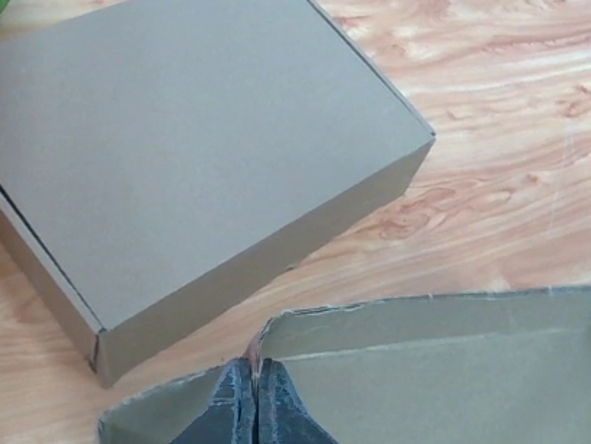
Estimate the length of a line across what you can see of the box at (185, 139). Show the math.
Actual size ~ 19.5 cm
Opposite edges: (99, 10), (276, 276)
Apparent size = sqrt((276 - 99)**2 + (276 - 10)**2) = 320 px
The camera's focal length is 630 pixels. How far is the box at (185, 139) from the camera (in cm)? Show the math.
Distance = focal length * actual size / apparent size = 630 * 19.5 / 320 = 38.4 cm
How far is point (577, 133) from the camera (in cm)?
54.5
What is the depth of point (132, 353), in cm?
33.9
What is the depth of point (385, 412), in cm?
18.8
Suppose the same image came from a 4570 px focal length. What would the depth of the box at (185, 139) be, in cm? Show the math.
Distance = focal length * actual size / apparent size = 4570 * 19.5 / 320 = 278.5 cm
